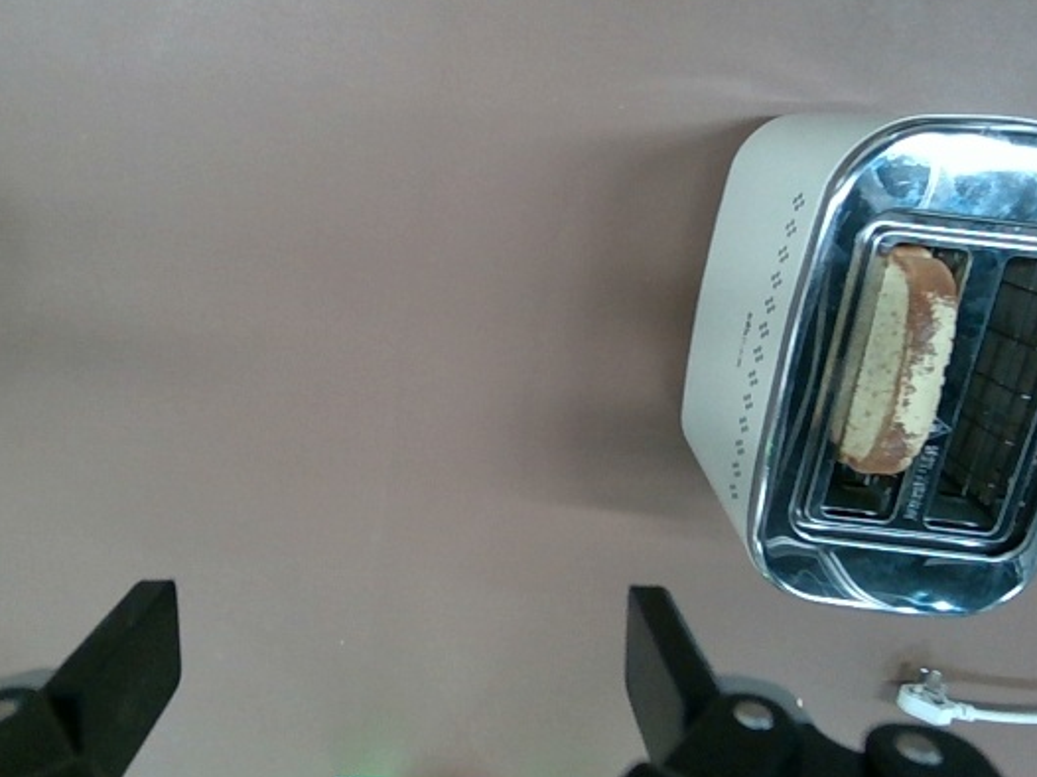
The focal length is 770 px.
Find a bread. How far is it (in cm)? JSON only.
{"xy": [909, 302], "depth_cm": 32.2}
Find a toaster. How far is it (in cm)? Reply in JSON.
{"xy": [949, 533], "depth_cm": 38.5}
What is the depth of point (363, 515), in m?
0.589
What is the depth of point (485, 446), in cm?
56.9
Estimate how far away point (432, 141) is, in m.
0.512
